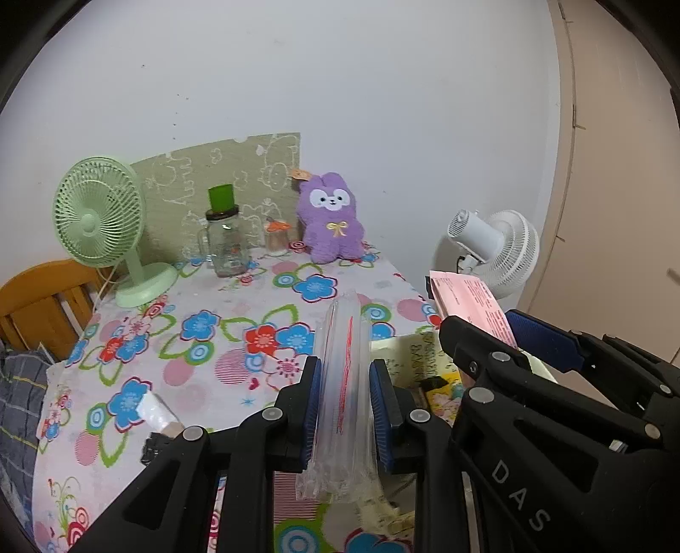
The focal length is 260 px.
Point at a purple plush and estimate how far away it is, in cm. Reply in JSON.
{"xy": [327, 206], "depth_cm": 53.8}
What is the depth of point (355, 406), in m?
0.103
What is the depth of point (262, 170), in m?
0.544
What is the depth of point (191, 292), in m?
0.467
